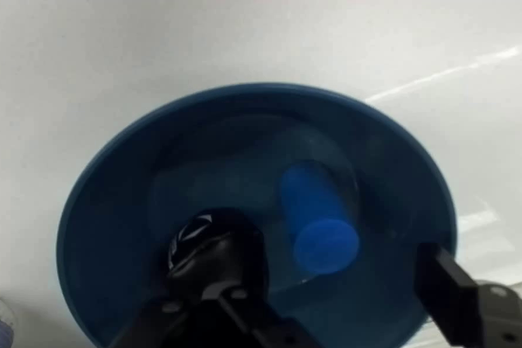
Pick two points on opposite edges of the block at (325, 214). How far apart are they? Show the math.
Actual size ≈ 2.8 cm
Endpoints: (287, 224), (346, 210)
Size in the image = √((346 - 287)² + (224 - 210)²) = 61 px
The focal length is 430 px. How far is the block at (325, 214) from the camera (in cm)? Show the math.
Depth = focal length · actual size / size in the image = 430 · 2.8 / 61 = 19.7 cm
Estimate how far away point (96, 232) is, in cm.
19.6
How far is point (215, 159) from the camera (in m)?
0.228
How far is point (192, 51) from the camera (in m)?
0.201
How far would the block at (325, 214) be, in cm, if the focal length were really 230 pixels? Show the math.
Depth = focal length · actual size / size in the image = 230 · 2.8 / 61 = 10.6 cm
